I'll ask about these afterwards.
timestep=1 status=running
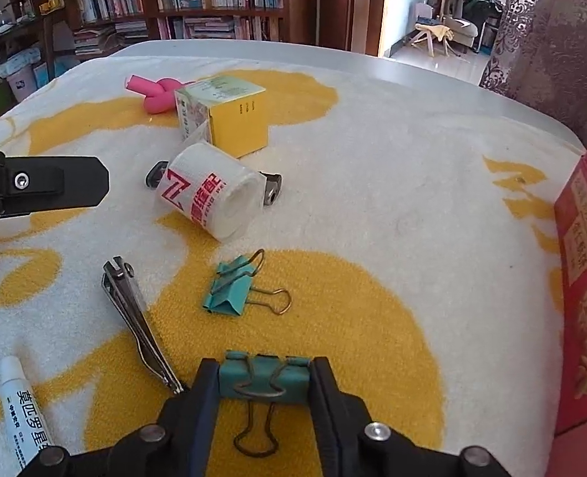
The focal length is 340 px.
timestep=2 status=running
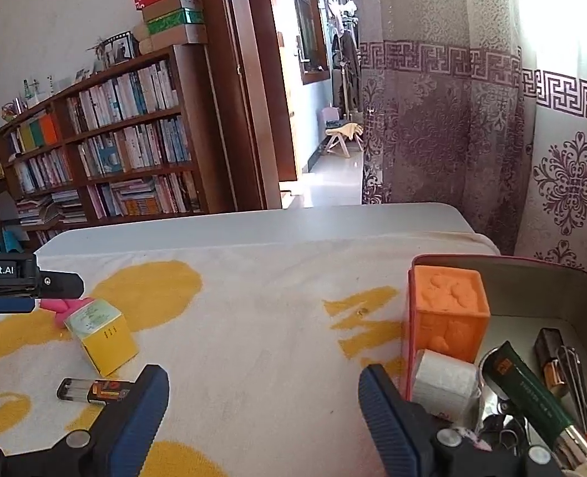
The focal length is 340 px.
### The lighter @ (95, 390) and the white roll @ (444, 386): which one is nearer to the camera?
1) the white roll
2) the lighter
1) the white roll

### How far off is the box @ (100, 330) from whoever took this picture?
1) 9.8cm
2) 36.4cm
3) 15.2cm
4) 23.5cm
4) 23.5cm

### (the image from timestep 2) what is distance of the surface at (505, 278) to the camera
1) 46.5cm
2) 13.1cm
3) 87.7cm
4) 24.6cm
4) 24.6cm

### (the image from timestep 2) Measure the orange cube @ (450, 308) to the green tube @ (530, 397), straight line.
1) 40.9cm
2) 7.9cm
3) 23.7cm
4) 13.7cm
2) 7.9cm

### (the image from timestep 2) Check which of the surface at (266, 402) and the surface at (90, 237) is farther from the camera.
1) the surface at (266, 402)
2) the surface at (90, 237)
2) the surface at (90, 237)

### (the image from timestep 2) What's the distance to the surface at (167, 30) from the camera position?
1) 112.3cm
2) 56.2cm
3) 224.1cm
1) 112.3cm

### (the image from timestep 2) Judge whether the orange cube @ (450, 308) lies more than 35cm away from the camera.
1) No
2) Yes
1) No

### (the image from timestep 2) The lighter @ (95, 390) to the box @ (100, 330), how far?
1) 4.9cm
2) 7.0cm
1) 4.9cm

